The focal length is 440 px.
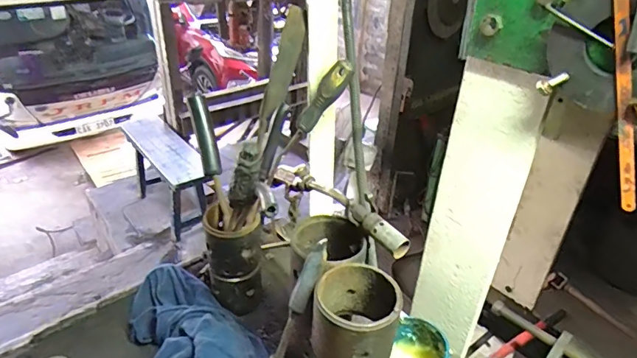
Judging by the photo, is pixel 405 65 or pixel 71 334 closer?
pixel 71 334

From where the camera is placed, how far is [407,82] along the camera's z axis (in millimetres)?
1968

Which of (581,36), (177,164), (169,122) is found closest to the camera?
(581,36)

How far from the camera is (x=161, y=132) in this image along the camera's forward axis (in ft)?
8.424

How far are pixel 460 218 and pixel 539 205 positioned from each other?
29.2cm

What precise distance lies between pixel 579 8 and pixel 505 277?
71.4 cm

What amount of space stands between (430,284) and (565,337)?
25.1 cm

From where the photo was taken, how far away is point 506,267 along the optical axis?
3.367 feet

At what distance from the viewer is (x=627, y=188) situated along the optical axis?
49.2 centimetres

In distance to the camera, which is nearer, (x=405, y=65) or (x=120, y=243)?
(x=405, y=65)

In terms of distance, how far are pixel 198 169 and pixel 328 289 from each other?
6.376 ft

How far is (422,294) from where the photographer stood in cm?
84.9

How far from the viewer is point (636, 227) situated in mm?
1805

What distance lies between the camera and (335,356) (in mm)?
449

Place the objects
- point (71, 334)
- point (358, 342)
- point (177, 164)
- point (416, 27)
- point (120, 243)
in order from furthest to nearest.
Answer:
point (120, 243), point (177, 164), point (416, 27), point (71, 334), point (358, 342)

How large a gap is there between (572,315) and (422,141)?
4.056 feet

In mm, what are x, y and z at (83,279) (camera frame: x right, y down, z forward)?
(-1169, 501, 2207)

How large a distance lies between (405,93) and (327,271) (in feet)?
5.349

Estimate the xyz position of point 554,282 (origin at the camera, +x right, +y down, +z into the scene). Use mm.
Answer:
(625, 275, 1176)

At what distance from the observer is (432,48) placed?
2.001 meters

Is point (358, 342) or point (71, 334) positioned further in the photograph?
point (71, 334)

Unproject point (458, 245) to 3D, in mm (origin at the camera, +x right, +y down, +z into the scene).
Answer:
(239, 114, 754)

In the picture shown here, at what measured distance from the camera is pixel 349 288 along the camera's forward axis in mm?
503
